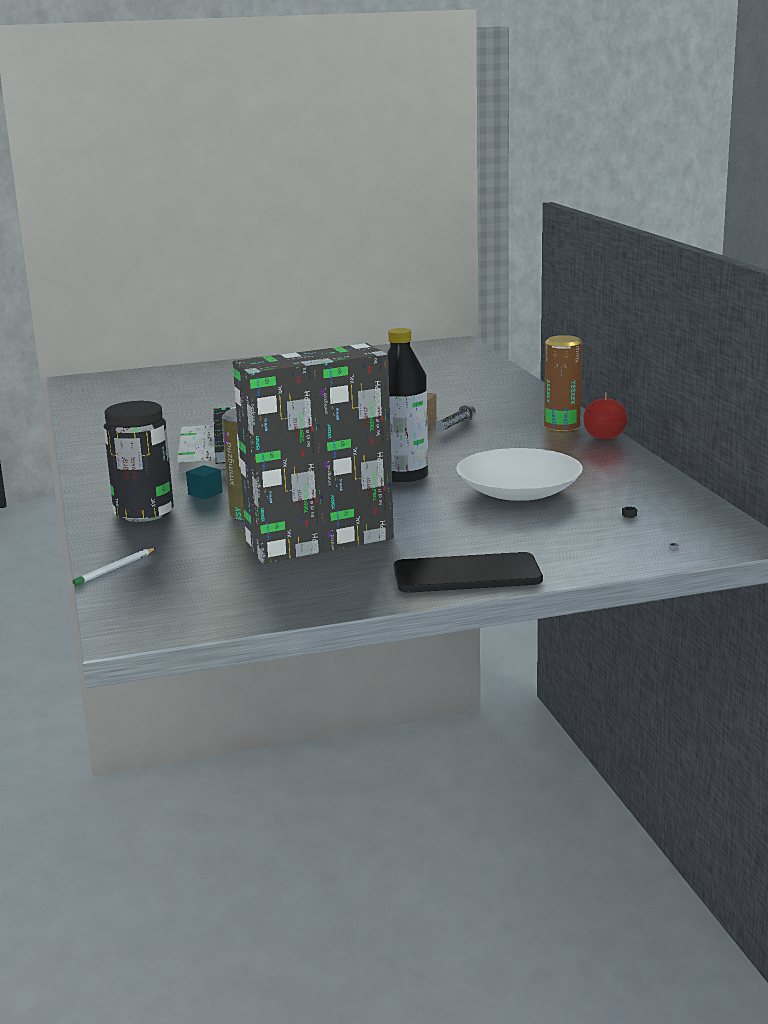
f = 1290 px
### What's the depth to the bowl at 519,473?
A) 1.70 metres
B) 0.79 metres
A)

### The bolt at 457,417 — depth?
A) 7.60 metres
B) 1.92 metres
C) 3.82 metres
B)

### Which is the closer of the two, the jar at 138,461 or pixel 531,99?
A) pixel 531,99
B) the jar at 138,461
B)

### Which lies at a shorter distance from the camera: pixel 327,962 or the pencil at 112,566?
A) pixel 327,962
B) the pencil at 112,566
B)

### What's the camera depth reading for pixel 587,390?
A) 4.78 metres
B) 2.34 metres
B)

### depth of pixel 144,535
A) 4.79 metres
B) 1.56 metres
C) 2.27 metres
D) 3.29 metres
B)

